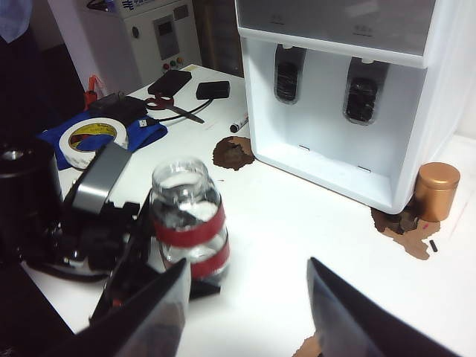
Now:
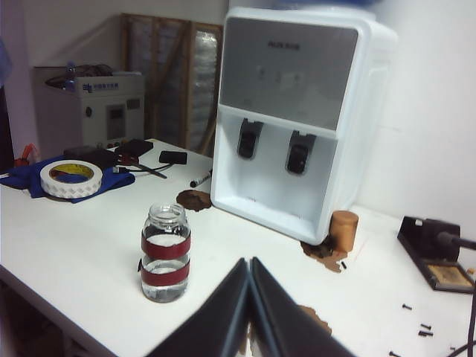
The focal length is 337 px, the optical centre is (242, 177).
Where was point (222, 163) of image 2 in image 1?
[258, 107]
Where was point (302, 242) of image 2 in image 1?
[373, 208]
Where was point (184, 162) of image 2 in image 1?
[227, 95]
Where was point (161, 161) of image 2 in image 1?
[198, 97]
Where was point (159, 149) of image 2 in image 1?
[198, 80]
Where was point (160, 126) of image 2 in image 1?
[215, 33]
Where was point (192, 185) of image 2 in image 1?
[232, 130]
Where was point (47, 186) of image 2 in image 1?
[68, 158]
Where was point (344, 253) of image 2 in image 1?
[436, 224]
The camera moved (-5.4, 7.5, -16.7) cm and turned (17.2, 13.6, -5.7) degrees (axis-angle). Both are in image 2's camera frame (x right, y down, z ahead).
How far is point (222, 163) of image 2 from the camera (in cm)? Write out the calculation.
Match in image 1: (258, 107)
Lens distortion: small
Corrected for the turn = (258, 107) rotated by (-17.2, -13.6, 5.7) degrees = (179, 207)
Parallax in y = 207 - 163 = 44 px
Pixels from centre = 207 - 177 = 30 px
Depth = (focal length * move down - pixels from centre * move ahead) / parallax = (337 * 7.5 - 30 * (-16.7)) / 44 = (2527.5 - (-501)) / 44 = 3028.5 / 44 = 68.8 cm
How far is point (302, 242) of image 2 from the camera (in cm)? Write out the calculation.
Match in image 1: (373, 208)
Lens distortion: small
Corrected for the turn = (373, 208) rotated by (-17.2, -13.6, 5.7) degrees = (285, 321)
Parallax in y = 321 - 242 = 79 px
Pixels from centre = 321 - 177 = 144 px
Depth = (focal length * move down - pixels from centre * move ahead) / parallax = (337 * 7.5 - 144 * (-16.7)) / 79 = (2527.5 - (-2404.8)) / 79 = 4932.3 / 79 = 62.4 cm
